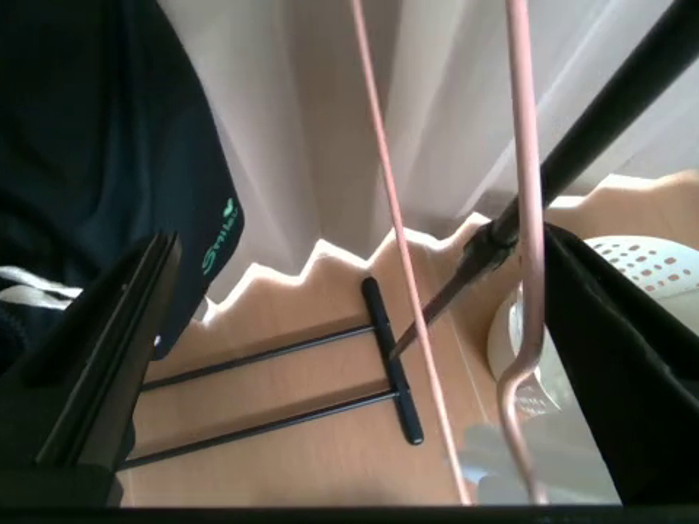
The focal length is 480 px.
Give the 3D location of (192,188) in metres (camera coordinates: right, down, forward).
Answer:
(-0.139, -0.065, 0.412)

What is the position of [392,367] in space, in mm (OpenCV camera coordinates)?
(101, 250, 1137)

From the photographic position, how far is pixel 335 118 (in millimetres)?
650

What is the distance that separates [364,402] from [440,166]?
0.569m

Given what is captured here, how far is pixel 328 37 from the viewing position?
1.652 ft

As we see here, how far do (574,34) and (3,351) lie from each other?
67.4 cm

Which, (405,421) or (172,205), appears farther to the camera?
(405,421)

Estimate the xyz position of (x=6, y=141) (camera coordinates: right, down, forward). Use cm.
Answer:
(-17.3, -6.1, 22.6)

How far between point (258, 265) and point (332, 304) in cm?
22.0

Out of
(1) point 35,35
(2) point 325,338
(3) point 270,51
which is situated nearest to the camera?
(1) point 35,35

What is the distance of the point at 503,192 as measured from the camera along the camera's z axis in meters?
1.067

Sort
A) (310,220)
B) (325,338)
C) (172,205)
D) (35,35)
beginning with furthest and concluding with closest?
(325,338), (310,220), (172,205), (35,35)

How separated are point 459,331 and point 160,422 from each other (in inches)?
29.81

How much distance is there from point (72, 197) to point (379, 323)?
0.945 m

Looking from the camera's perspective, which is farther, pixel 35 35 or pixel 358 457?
pixel 358 457

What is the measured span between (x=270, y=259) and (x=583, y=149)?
35.25 inches

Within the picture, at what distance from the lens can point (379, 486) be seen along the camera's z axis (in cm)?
107.5

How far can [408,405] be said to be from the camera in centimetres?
110.8

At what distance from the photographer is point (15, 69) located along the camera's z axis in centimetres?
21.8

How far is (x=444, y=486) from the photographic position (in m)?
1.073

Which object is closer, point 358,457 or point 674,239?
point 358,457

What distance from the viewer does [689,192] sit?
1.343 meters

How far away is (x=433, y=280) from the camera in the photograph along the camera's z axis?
1.234 m
